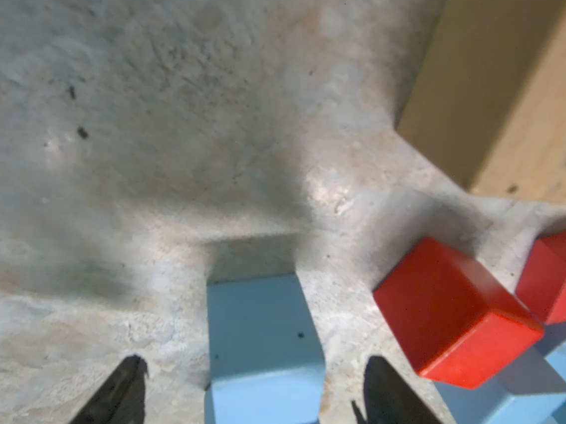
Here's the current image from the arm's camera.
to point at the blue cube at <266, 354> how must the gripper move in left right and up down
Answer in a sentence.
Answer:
Slide 0.1in right and 0.3in up.
